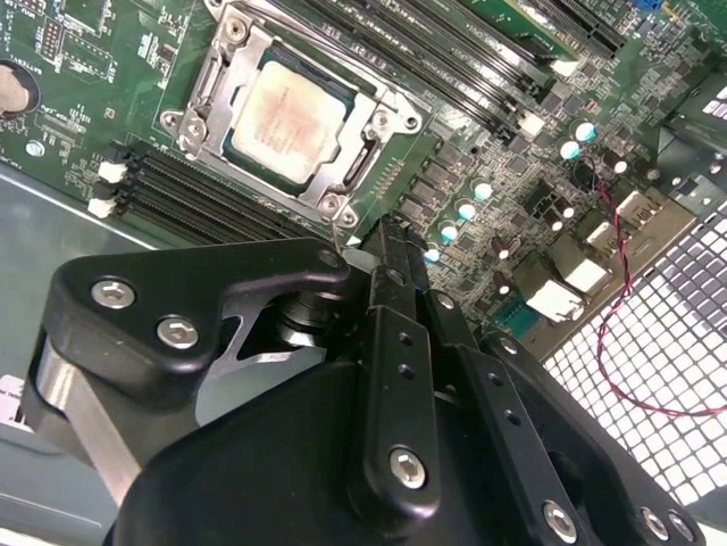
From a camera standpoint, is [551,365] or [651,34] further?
[551,365]

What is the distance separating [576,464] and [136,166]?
0.205m

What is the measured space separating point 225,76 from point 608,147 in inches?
6.79

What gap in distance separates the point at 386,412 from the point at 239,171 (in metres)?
0.168

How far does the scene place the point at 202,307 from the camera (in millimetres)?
77

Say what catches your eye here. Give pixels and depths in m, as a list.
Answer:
- cpu cover [353,171]: 0.209 m

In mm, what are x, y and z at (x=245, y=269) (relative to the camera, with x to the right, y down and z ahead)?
(-23, 0, 91)

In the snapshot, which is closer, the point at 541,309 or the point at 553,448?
the point at 553,448

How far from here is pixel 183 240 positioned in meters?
0.235

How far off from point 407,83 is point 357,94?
2.2cm

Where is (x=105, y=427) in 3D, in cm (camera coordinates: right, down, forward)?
(-3.7, 2.3, 6.5)

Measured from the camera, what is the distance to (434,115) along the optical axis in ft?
0.654

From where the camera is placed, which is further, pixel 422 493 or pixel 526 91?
pixel 526 91

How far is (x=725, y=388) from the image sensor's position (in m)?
0.146

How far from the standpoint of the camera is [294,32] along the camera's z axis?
181 mm

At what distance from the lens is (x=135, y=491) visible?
0.052 metres

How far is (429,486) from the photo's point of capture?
6.2 centimetres

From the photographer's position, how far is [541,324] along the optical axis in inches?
9.41
